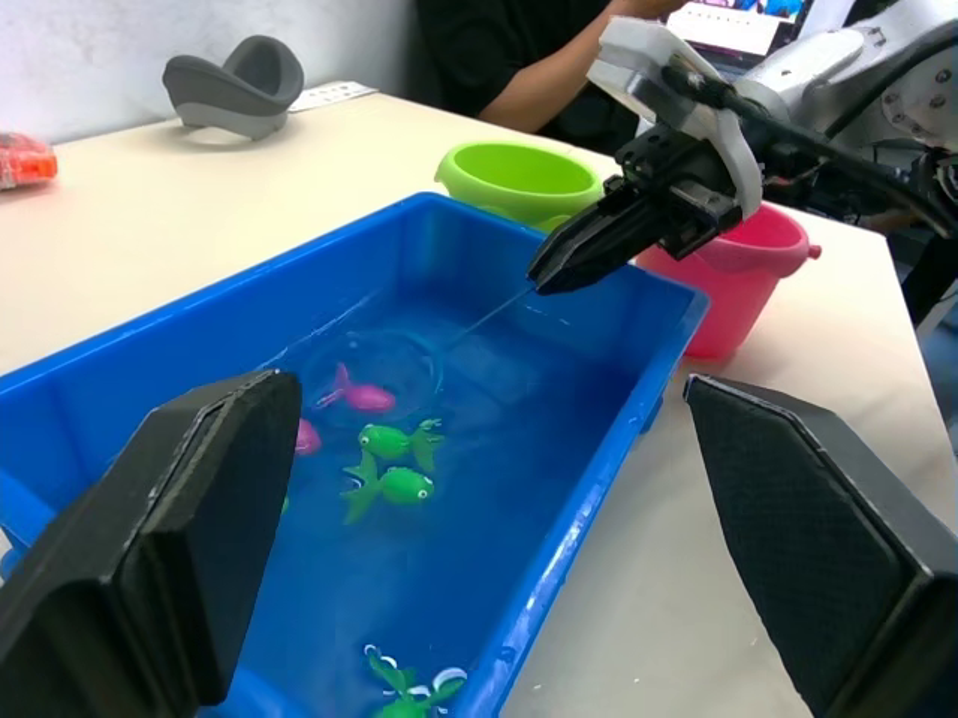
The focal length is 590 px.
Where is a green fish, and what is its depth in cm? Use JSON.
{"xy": [404, 486], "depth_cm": 27.6}
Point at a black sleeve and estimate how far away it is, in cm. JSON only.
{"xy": [470, 38], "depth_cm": 91.0}
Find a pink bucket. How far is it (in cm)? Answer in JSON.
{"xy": [740, 268], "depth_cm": 35.5}
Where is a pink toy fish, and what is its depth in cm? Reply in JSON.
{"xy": [364, 397], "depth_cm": 32.4}
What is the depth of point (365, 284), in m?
0.364
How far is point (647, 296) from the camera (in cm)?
33.3
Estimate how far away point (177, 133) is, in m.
0.701
